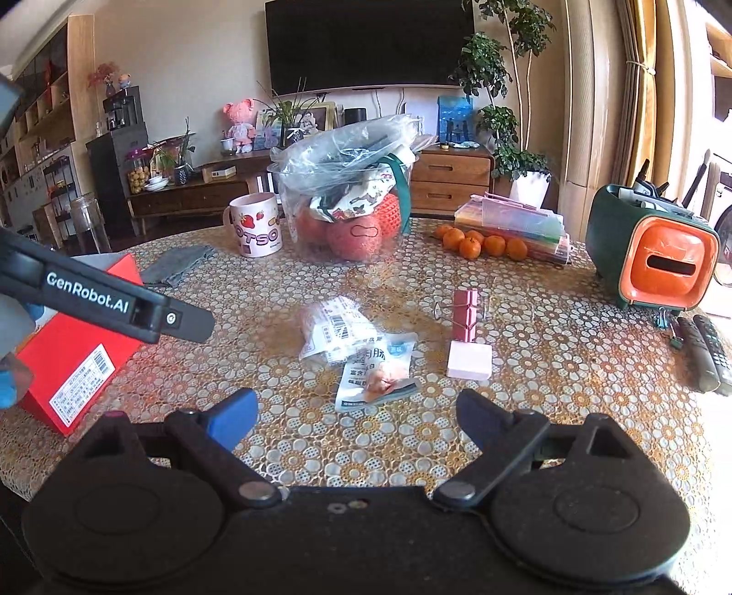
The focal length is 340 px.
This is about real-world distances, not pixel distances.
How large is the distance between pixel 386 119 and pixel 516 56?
1.47 m

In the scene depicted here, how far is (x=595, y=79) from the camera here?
3.234 ft

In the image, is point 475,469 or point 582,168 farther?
point 582,168

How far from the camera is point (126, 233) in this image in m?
2.27

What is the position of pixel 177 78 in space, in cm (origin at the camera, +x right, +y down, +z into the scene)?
(-133.4, -171.3, 179.7)

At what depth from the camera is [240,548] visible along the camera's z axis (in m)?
0.04

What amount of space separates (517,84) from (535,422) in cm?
185.5

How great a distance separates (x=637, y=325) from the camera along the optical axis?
34.2 centimetres

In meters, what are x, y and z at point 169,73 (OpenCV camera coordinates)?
(-1.412, -1.775, 1.776)

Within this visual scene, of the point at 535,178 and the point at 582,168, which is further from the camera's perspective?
the point at 535,178

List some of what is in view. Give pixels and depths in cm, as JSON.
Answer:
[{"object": "pink clip", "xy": [465, 316], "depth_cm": 32.4}, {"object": "pink notepad", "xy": [470, 360], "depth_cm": 30.7}]

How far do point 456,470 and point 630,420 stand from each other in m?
0.18

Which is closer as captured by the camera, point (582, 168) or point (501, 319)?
point (501, 319)

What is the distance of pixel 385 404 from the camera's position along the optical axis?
28.5 cm

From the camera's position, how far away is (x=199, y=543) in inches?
1.56

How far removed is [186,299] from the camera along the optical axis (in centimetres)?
45.9

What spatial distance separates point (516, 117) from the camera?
143.3 cm
